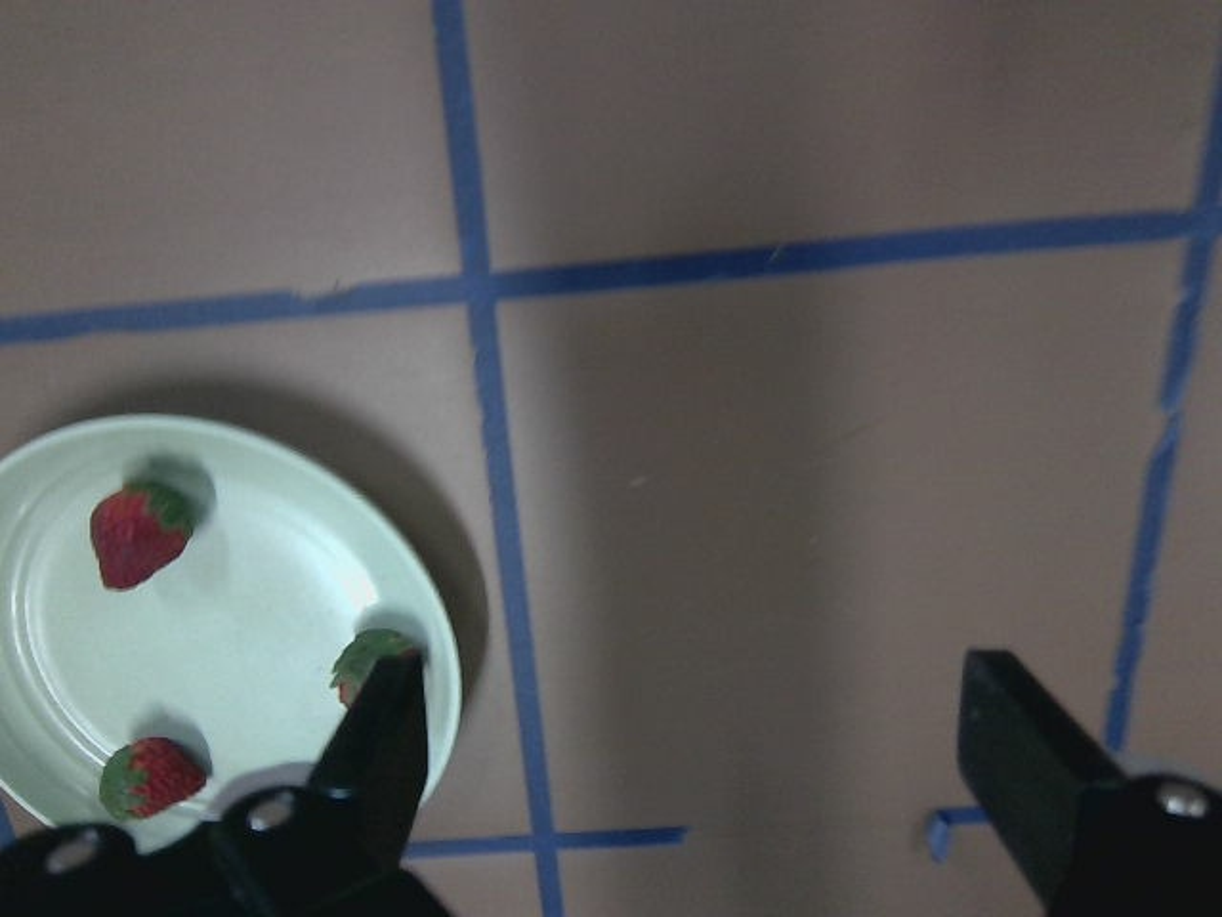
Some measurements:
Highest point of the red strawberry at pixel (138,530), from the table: 26 mm
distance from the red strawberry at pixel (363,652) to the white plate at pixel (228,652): 60 mm
